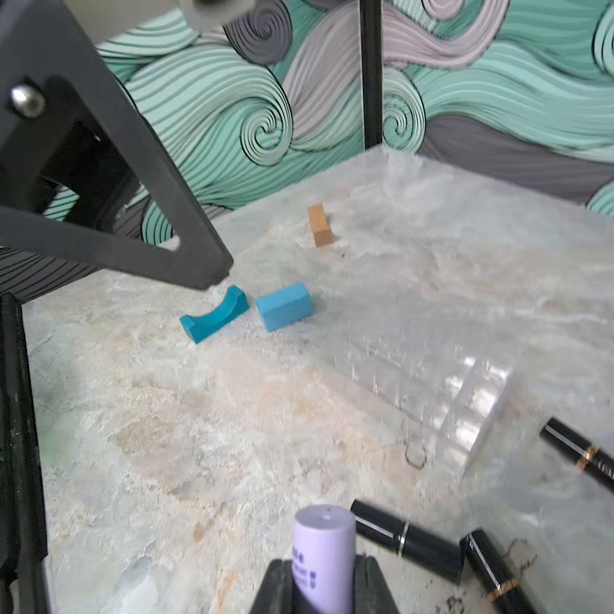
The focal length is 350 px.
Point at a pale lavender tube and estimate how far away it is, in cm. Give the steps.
Pixel: (325, 523)
Edges: (292, 565), (353, 566)
Size in pixels = √((353 − 292)² + (566 − 565)²) = 61 px
True size ≈ 1.4 cm
Depth = focal length × true size / size in pixels = 350 × 1.4 / 61 = 8.0 cm
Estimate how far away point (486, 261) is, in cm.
37.4
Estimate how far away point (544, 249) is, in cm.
37.2
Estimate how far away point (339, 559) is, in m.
0.079
